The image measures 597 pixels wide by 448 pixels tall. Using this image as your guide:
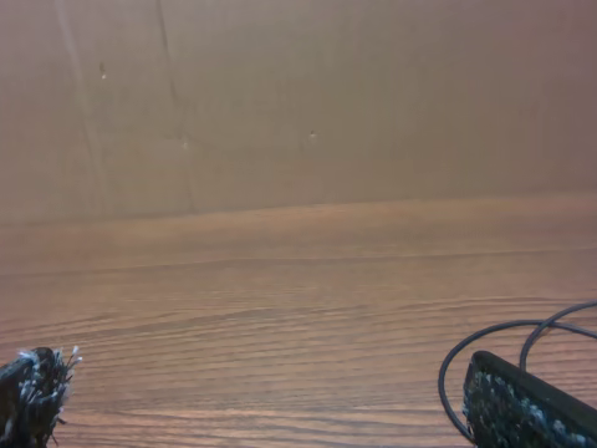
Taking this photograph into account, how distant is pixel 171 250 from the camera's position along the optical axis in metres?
0.54

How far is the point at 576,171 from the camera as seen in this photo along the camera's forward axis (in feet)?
2.04

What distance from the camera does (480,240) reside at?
508 mm

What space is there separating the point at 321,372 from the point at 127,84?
477 mm

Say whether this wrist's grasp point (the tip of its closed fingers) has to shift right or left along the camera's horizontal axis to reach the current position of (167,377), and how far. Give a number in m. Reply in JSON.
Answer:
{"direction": "left", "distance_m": 0.104}

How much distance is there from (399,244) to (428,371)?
0.682 feet

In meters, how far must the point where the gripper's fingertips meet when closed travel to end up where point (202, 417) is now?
0.24

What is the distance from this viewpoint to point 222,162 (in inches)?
24.08

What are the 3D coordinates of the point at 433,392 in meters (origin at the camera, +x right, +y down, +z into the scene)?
(0.101, 0.127, 0.311)

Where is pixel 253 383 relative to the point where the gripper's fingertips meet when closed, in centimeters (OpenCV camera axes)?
(-3.0, 9.5, 23.0)

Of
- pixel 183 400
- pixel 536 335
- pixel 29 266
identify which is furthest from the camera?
pixel 29 266

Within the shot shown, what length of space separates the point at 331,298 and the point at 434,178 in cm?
30.3

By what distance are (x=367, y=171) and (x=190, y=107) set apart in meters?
0.28

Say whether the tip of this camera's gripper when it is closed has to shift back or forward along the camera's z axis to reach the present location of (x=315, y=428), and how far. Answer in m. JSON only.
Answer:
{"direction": "forward", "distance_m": 0.192}

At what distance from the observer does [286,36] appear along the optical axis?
0.54 metres

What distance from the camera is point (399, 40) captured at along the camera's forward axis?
0.54 meters

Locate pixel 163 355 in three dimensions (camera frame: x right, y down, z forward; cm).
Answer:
(-12.3, 11.9, 35.8)

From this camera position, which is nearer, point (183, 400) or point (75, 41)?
point (183, 400)

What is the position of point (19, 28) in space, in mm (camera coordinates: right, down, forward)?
(-387, -272, 527)

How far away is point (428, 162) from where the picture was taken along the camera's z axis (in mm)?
615

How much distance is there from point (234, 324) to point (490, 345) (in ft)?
0.75

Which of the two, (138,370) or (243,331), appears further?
(243,331)

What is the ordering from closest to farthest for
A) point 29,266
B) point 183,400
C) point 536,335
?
point 183,400, point 536,335, point 29,266

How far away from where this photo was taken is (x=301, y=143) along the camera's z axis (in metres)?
0.60

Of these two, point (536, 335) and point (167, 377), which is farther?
point (536, 335)

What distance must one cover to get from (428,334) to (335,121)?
337 mm

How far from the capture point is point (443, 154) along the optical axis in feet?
2.00
